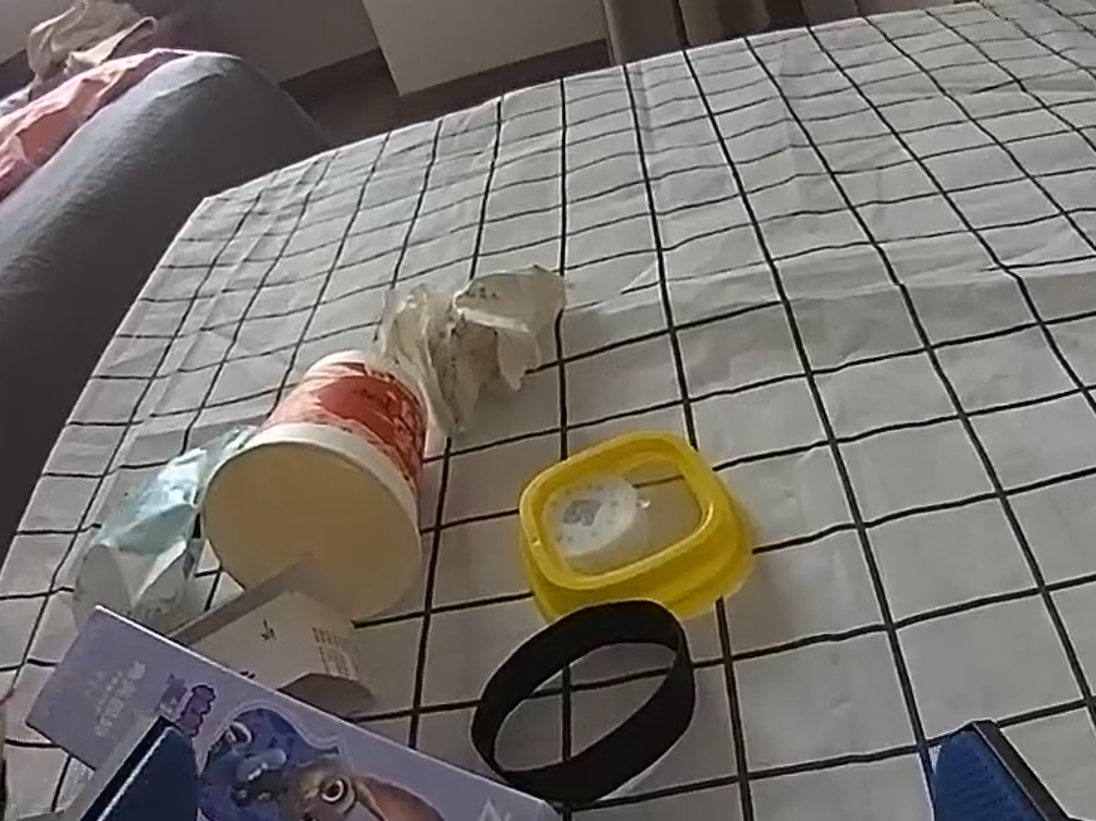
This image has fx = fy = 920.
Measured across, the yellow lid at column 628, row 516 comes to 0.069 m.
Between the yellow lid at column 628, row 516 and the paper cup at column 322, row 489, the distance is 0.095 m.
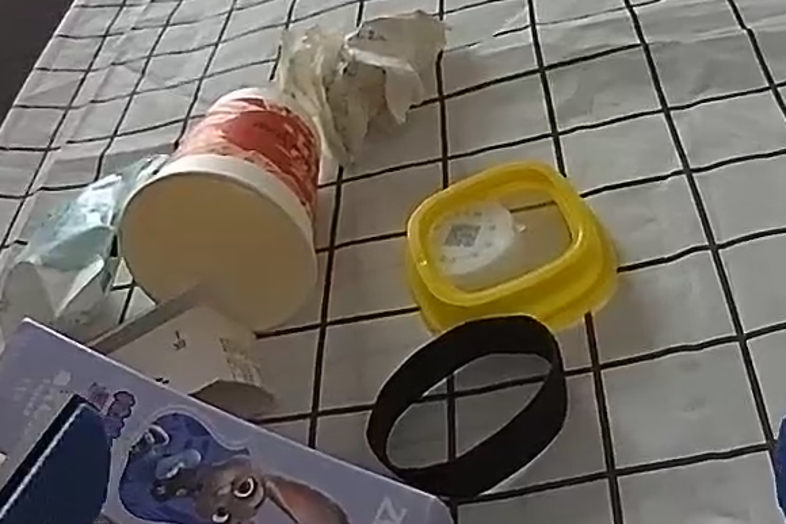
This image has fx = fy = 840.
Between the yellow lid at column 461, row 268 and the paper cup at column 221, row 220, the distance is 0.083 m.
